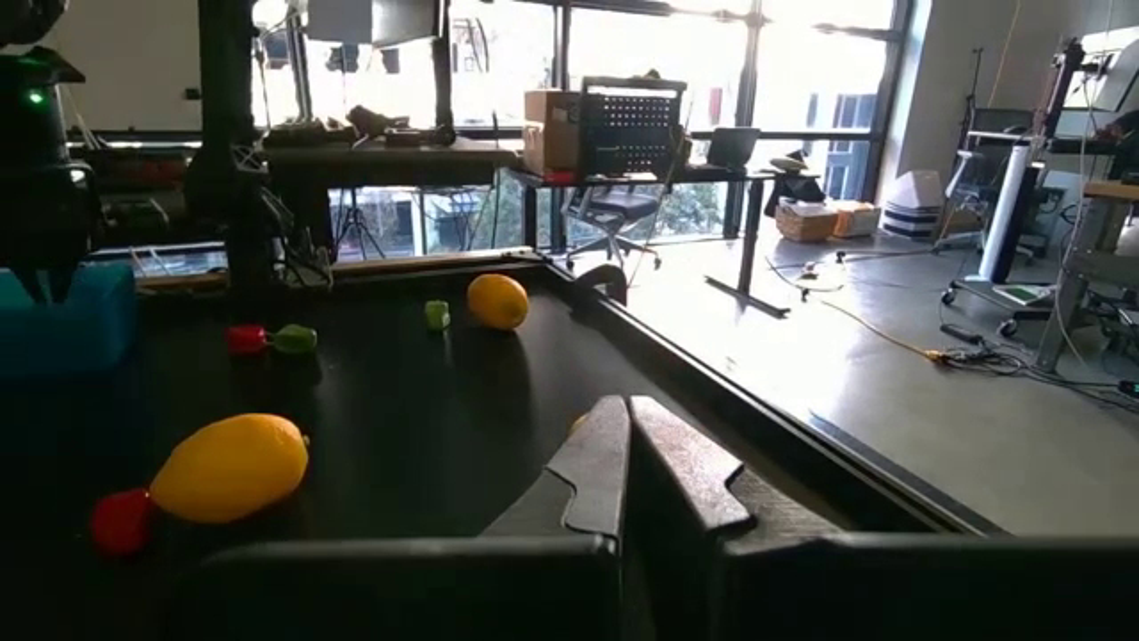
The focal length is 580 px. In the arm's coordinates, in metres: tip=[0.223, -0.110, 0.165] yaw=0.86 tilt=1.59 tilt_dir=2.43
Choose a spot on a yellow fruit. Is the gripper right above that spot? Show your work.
Yellow fruit: pixel (232, 470)
Spot straight below the gripper: below the image
Offset right in the image ≈ -0.195 m
Offset up in the image ≈ 0.173 m
Image right, in the arm's axes = (cos(yaw), sin(yaw)) = (cos(0.86), sin(0.86)) = (0.652, 0.758)
Image up, in the arm's axes = (-sin(yaw), cos(yaw)) = (-0.758, 0.652)
Move = offset right × image right + offset up × image up = -0.195 × (0.652, 0.758) + 0.173 × (-0.758, 0.652) = (-0.258, -0.035) m
Target = tip + move = (0.223, -0.110) + (-0.258, -0.035) = (-0.035, -0.145) m
Distance to move = √((-0.258)² + (-0.035)²) = 0.260 m
Lined up (within 0.02 m)? 0.260 ≥ 0.02, so no
